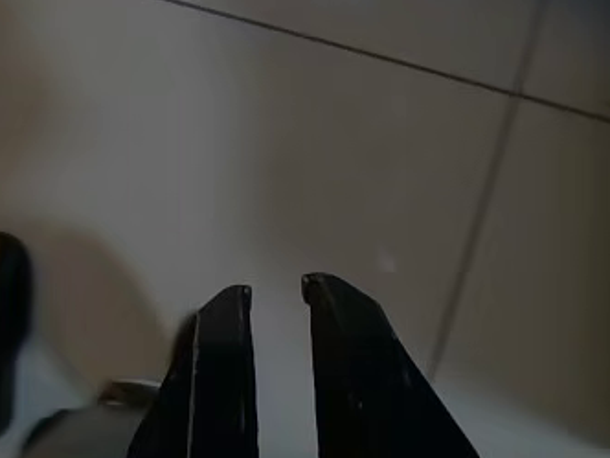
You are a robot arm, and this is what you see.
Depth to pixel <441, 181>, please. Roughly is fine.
63 centimeters
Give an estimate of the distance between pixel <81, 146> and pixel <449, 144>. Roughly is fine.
31 centimeters
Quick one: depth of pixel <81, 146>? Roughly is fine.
63 centimeters
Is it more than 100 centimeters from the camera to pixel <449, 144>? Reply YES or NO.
NO
